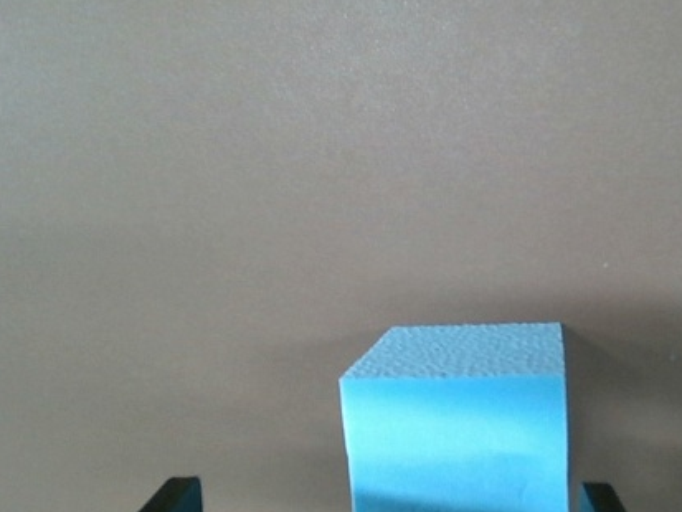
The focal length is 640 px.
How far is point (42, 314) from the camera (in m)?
0.24
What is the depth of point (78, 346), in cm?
24.4
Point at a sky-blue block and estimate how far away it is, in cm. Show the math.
Pixel: (454, 410)
Edge pixels: (349, 465), (567, 458)
Apparent size = sqrt((567 - 349)**2 + (465 - 458)**2) = 218 px
Actual size ~ 5.4 cm
Depth = focal length * actual size / apparent size = 640 * 5.4 / 218 = 15.9 cm
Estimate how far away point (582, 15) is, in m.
0.20
